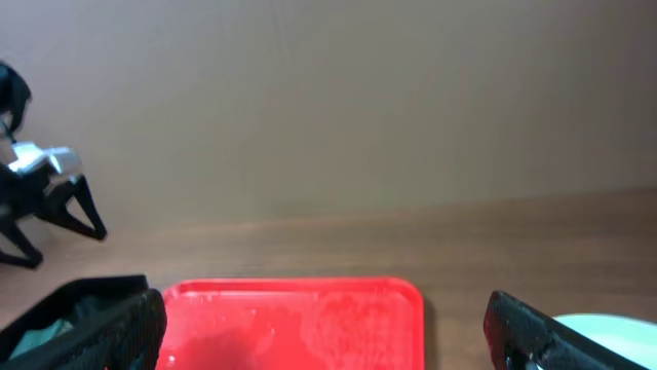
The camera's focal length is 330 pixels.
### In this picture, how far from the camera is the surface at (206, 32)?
Roughly 591 mm from the viewpoint.

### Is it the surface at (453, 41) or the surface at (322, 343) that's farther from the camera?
Looks like the surface at (453, 41).

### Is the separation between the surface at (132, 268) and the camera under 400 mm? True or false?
false

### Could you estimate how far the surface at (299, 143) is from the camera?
The surface at (299, 143) sits about 640 mm away.

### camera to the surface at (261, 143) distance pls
Looks like 657 mm.

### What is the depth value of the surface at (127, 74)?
657 mm from the camera.

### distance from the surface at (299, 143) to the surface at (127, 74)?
About 371 mm apart.

